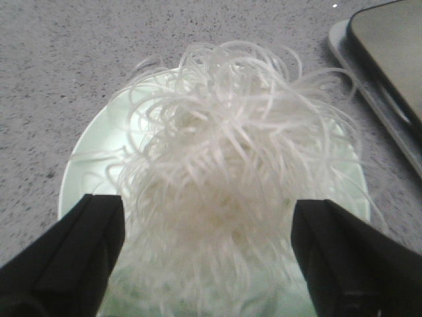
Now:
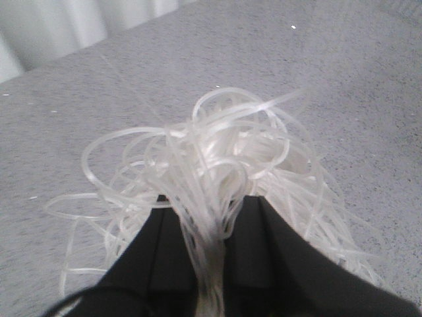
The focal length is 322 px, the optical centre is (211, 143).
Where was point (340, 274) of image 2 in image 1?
on the gripper
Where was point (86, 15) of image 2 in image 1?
out of view
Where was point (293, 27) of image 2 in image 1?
out of view
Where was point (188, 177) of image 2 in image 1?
moved
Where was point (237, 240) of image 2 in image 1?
on the gripper
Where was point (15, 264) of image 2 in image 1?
[219, 31]
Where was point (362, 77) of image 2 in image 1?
out of view
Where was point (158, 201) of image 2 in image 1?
on the gripper
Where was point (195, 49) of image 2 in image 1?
out of view
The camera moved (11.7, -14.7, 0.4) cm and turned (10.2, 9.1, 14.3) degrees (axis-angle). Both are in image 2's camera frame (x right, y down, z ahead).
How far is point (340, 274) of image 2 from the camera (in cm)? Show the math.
In image 1: it moves with the camera, so can't triangulate
Estimated depth ≈ 7.3 cm
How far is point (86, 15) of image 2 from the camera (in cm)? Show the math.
In image 1: out of view, so can't triangulate
Estimated depth ≈ 46.9 cm
